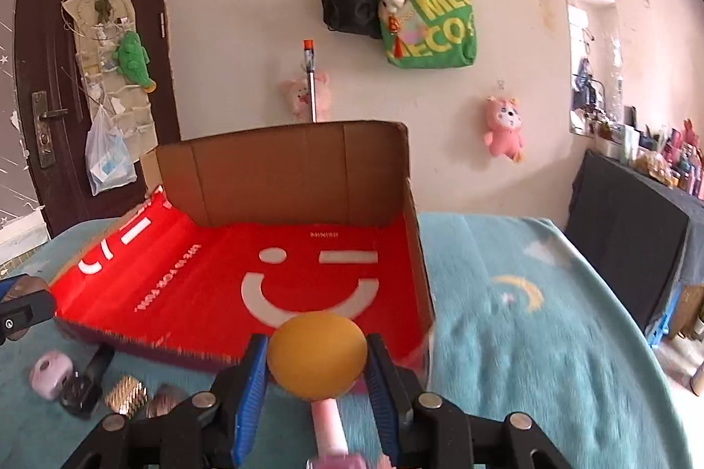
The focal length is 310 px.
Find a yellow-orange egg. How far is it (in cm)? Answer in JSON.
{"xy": [318, 351], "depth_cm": 10.5}
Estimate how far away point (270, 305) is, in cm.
28.5
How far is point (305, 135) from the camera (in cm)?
35.7
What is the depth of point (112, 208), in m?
1.006
